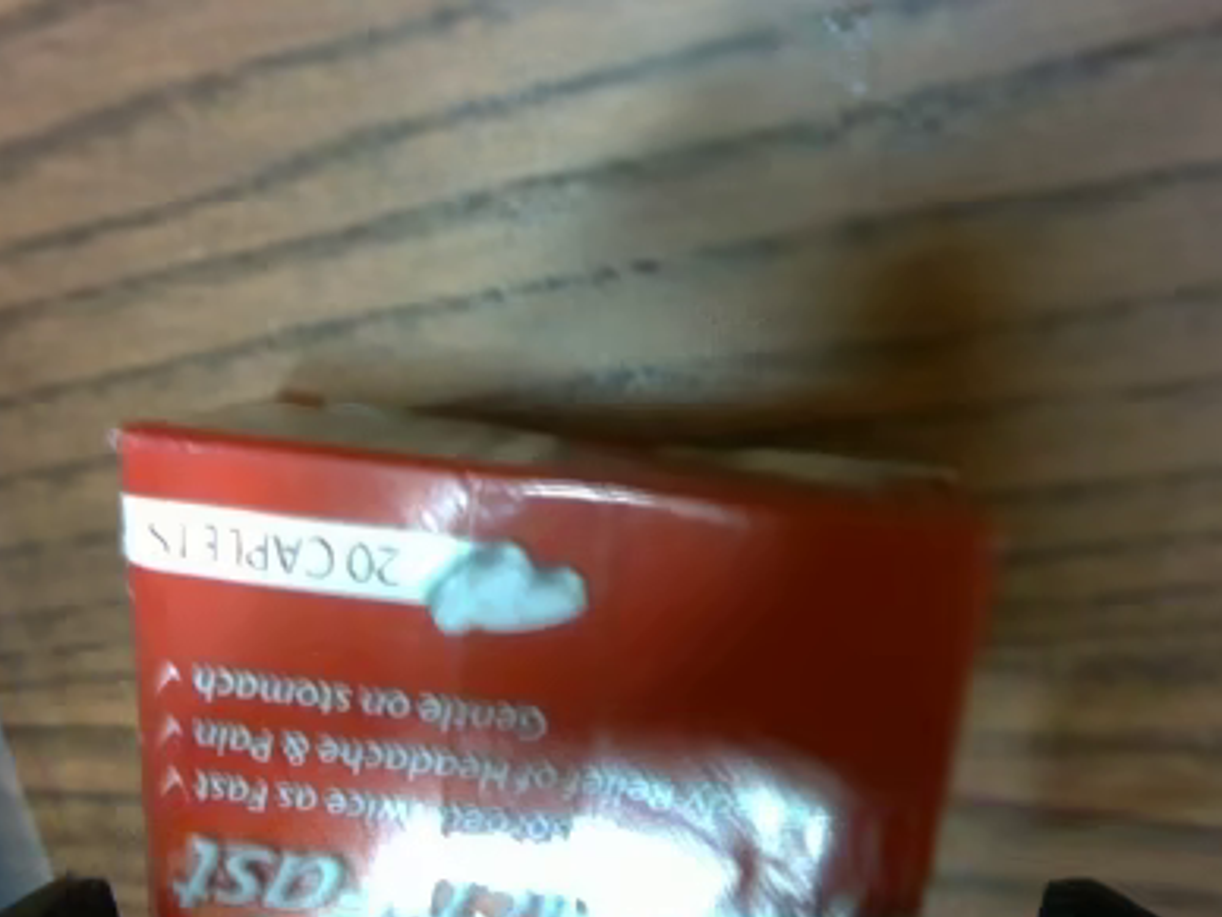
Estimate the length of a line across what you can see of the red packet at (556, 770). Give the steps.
Real size ≈ 6.7 cm
Endpoints: (146, 770), (946, 770)
Apparent size = 946 - 146 = 800 px
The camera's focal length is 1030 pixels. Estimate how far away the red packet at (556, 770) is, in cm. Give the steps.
Depth = focal length * real size / apparent size = 1030 * 6.7 / 800 = 8.6 cm
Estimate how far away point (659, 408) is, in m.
0.103
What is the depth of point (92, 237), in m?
0.109
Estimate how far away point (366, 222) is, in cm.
10.3
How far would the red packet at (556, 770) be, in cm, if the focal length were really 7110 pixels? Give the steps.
Depth = focal length * real size / apparent size = 7110 * 6.7 / 800 = 59.5 cm
